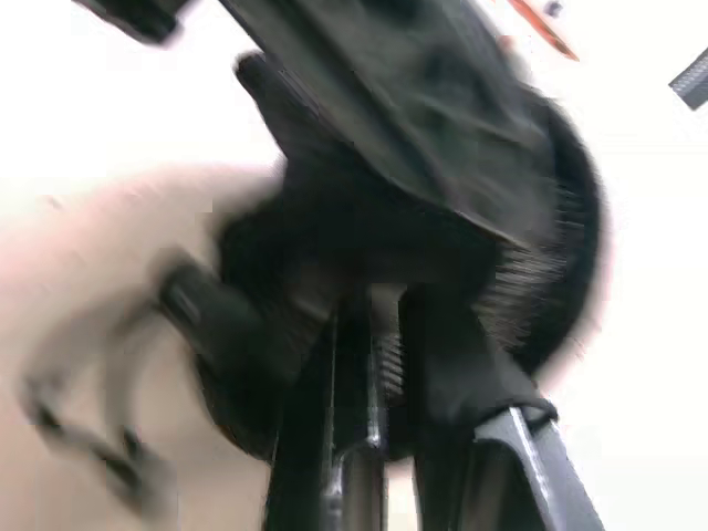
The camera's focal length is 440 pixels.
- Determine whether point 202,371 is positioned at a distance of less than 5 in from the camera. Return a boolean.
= True
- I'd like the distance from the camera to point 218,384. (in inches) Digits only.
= 3.5
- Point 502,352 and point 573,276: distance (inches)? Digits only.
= 1.3
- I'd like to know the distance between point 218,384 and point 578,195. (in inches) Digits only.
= 3.4
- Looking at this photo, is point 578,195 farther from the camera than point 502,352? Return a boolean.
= True
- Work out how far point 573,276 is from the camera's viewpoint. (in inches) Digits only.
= 3.6
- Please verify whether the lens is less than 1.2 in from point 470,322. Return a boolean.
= False
